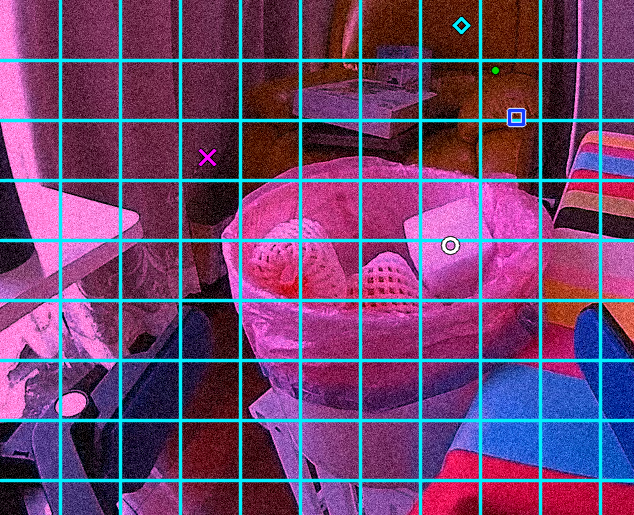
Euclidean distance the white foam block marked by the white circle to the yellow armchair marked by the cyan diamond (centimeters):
141
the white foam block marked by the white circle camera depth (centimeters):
34
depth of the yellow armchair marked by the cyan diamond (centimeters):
141
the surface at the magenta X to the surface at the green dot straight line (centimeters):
104
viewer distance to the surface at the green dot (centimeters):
140
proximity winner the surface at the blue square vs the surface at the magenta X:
surface at the blue square
